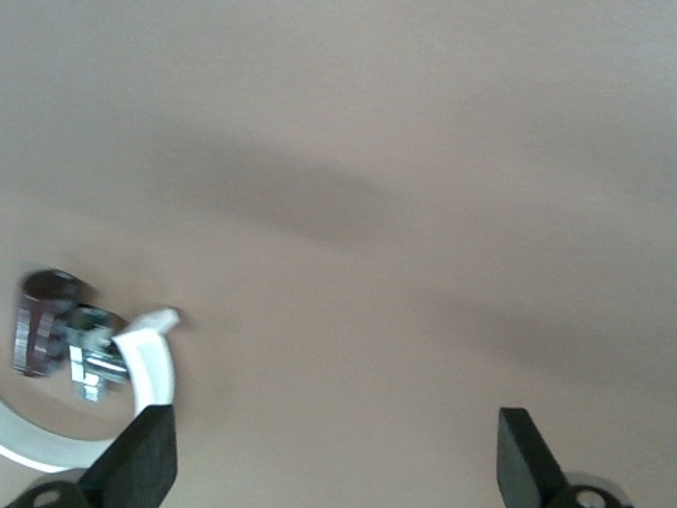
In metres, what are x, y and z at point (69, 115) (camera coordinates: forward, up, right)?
(0.293, 0.073, -0.141)

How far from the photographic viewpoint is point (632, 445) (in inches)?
11.74

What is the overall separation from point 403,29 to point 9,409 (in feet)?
1.21

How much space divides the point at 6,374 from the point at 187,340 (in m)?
0.15

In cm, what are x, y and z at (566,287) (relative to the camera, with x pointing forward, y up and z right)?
(26.9, -1.7, 11.4)

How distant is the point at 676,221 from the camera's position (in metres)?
0.24

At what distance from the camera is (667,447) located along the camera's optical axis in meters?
0.29

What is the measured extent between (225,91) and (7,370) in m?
0.26

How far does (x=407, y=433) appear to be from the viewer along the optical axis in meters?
0.33

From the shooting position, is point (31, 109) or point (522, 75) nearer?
point (522, 75)

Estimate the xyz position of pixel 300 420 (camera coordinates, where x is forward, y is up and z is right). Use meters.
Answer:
(0.342, -0.102, -0.023)

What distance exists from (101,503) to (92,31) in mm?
233

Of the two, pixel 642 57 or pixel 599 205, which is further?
pixel 599 205

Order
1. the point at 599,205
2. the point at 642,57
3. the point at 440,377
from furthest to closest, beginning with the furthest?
the point at 440,377 → the point at 599,205 → the point at 642,57

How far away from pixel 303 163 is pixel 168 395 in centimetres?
17.5

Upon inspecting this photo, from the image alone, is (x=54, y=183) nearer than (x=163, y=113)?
No

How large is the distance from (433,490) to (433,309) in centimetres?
12.9

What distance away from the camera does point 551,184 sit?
0.818 feet

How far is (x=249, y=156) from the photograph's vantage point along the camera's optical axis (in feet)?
0.91

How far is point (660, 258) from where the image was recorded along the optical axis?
25.2 cm

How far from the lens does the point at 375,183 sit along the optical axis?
0.27m

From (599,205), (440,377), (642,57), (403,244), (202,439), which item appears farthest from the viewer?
(202,439)

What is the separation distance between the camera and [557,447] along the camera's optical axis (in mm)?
310
